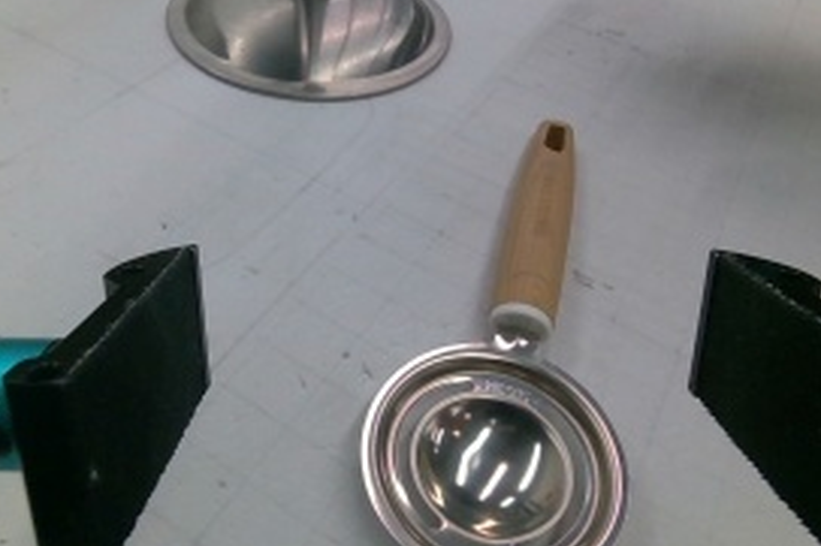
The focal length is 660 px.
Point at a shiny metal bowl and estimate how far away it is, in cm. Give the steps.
Position in the image: (490, 453)
Edges: (363, 469), (623, 469)
Size in the image = 623 − 363 = 260 px
True size ≈ 7.3 cm
Depth = focal length × true size ÷ size in the image = 660 × 7.3 ÷ 260 = 18.5 cm
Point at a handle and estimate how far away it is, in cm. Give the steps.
Position in the image: (535, 245)
Edges: (509, 224), (568, 234)
Size in the image = √((568 − 509)² + (234 − 224)²) = 60 px
True size ≈ 2.2 cm
Depth = focal length × true size ÷ size in the image = 660 × 2.2 ÷ 60 = 24.2 cm
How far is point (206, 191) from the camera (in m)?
0.26
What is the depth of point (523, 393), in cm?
19.9
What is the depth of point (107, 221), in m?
0.24
